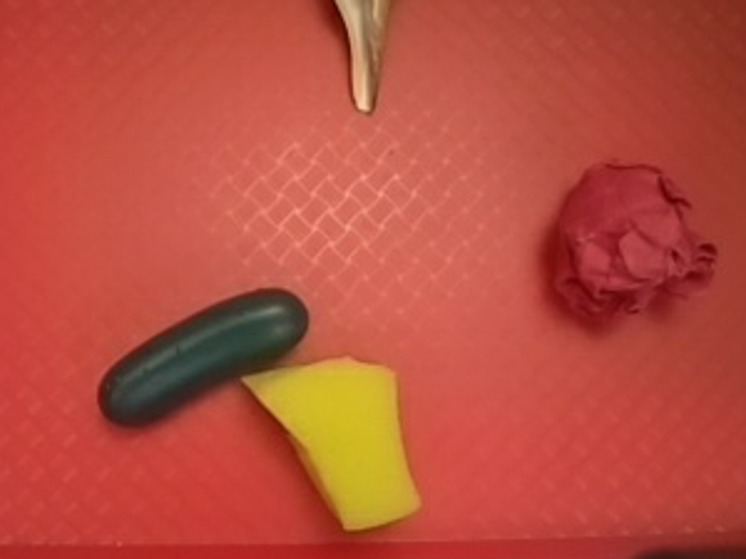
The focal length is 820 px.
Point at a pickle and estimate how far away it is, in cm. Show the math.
Location: (202, 359)
Edges: (101, 404), (304, 305)
Size in the image = sqrt((304 - 101)^2 + (404 - 305)^2) = 226 px
Real size ≈ 7.1 cm
Distance = focal length * real size / size in the image = 820 * 7.1 / 226 = 25.8 cm
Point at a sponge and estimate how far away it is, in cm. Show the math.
Location: (344, 438)
Edges: (317, 363), (351, 531)
Size in the image = sqrt((351 - 317)^2 + (531 - 363)^2) = 171 px
Real size ≈ 5.1 cm
Distance = focal length * real size / size in the image = 820 * 5.1 / 171 = 24.5 cm
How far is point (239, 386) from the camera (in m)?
0.269
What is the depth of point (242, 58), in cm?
27.9
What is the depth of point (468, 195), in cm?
28.0
